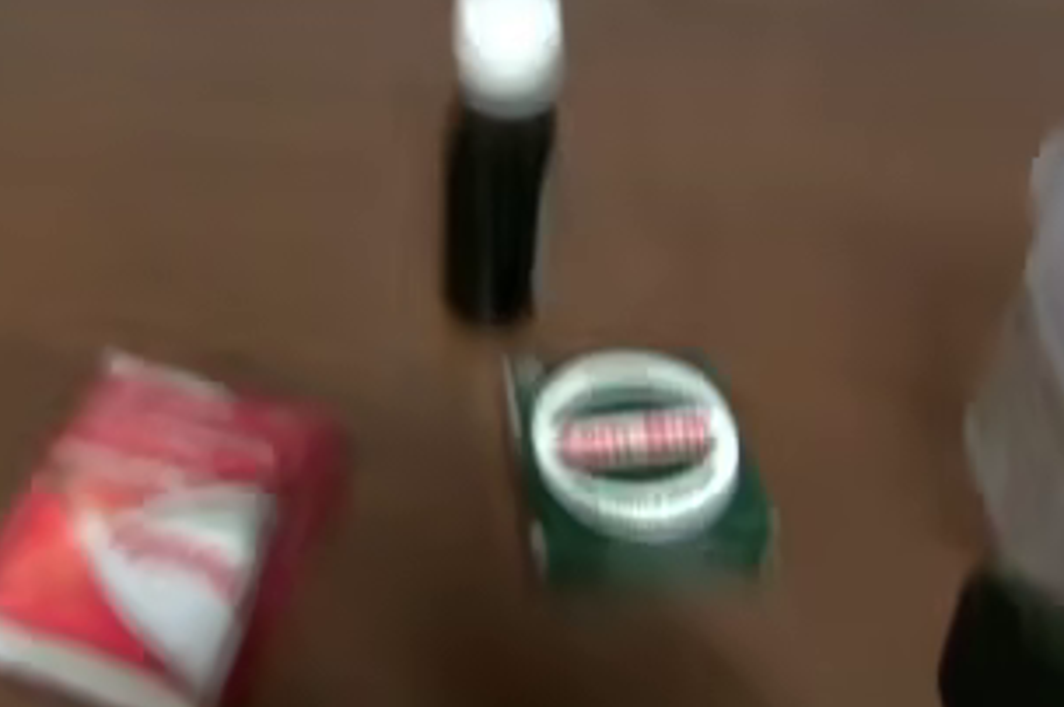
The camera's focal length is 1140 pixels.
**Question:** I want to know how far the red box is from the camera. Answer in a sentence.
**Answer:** In camera coordinates, the red box has a depth of 283 mm.

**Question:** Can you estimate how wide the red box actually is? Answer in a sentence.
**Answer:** Side to side, the width of the red box is about 73 mm.

